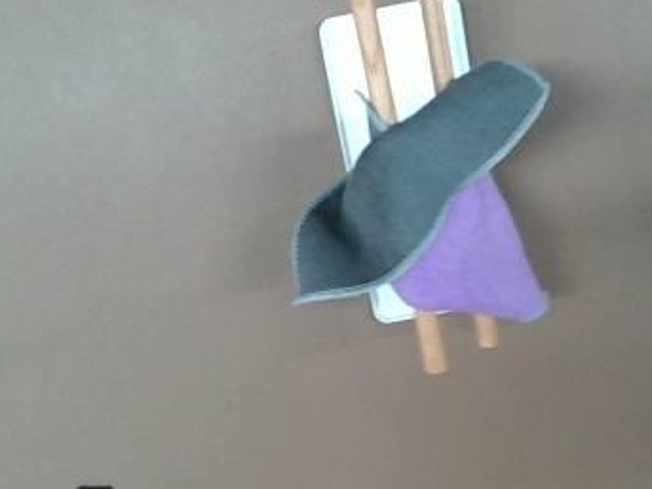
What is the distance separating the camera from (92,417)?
25.01 inches

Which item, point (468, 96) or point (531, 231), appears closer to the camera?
point (468, 96)

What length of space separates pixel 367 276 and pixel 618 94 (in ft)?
0.834

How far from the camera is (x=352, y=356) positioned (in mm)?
609

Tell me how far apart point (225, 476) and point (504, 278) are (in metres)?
0.315

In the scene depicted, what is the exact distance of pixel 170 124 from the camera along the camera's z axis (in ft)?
1.902

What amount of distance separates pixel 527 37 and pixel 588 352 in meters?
0.259

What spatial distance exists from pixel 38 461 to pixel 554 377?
1.459 ft

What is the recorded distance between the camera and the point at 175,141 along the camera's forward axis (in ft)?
1.910

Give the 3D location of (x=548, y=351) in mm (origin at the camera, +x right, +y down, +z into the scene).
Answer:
(184, 88, 596)

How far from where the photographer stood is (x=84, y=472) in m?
0.646

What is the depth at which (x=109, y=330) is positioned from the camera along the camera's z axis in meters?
0.618

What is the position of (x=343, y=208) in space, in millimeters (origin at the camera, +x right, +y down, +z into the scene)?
(13, -25, 514)

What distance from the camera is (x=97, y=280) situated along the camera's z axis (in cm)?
61.0

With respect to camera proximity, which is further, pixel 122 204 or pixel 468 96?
pixel 122 204

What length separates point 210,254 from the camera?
599 mm

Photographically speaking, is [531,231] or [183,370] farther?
[183,370]

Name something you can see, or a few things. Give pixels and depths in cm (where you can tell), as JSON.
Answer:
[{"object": "rack", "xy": [398, 46]}, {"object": "towel", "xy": [424, 200], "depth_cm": 44.1}]
